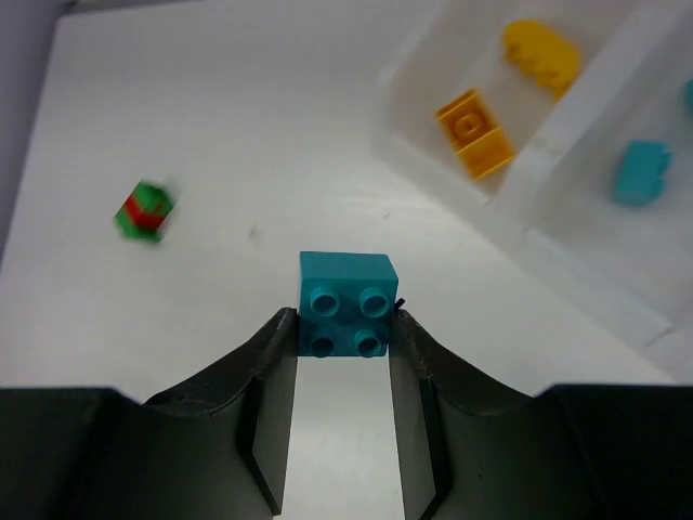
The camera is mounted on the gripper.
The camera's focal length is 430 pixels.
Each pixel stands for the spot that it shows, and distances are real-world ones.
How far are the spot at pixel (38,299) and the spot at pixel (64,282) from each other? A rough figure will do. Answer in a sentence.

The distance from the spot at pixel (38,299) to the spot at pixel (64,282) is 0.07 meters.

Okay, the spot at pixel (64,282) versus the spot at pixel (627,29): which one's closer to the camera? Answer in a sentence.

Of the spot at pixel (64,282) and the spot at pixel (627,29), the shallower in depth is the spot at pixel (627,29).

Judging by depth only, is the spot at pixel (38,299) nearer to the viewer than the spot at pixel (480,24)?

no

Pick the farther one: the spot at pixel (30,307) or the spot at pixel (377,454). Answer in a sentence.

In terms of distance to the camera, between the spot at pixel (30,307) and the spot at pixel (377,454) the larger belongs to the spot at pixel (30,307).

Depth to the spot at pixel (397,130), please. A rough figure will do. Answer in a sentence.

Along the camera's viewing axis, the spot at pixel (397,130) is 0.31 meters out.

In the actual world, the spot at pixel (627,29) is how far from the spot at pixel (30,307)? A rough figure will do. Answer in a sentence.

A string stretched from the spot at pixel (627,29) to the spot at pixel (30,307) would measure 0.75 meters.

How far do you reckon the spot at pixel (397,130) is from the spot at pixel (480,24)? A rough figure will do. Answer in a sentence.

Measured in 3D, the distance from the spot at pixel (397,130) to the spot at pixel (480,24) is 0.10 meters.

